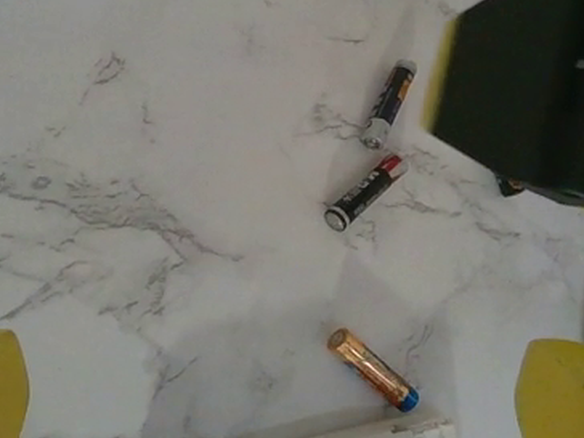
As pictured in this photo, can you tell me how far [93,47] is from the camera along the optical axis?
202 millimetres

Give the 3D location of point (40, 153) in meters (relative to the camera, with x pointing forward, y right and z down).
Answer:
(0.190, -0.078, -0.020)

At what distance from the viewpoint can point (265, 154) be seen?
233 millimetres

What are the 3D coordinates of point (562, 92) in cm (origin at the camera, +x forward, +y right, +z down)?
(14.8, 6.4, -3.0)

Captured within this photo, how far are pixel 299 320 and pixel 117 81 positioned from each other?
0.107 meters

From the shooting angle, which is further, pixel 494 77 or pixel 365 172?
pixel 365 172

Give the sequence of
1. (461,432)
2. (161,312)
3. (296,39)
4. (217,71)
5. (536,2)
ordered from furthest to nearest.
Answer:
(461,432) > (296,39) > (217,71) > (161,312) > (536,2)

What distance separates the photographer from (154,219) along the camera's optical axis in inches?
8.18

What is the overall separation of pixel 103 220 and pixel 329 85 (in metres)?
0.108

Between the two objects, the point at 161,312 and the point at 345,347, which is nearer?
the point at 161,312

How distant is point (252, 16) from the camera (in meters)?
0.237

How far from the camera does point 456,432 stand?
0.881 feet

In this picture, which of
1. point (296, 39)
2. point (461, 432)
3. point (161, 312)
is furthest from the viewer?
point (461, 432)

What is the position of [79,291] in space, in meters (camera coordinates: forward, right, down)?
(0.192, -0.065, 0.022)

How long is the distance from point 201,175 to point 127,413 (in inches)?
3.17

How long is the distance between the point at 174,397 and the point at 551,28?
0.154m

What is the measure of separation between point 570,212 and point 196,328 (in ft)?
0.698

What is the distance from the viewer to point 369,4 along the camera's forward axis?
27.0 centimetres

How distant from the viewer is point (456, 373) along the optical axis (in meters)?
0.272

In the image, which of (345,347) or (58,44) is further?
(345,347)

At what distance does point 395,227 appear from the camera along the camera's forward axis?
263mm

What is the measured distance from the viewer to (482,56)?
16.7 cm

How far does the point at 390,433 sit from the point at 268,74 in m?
0.139
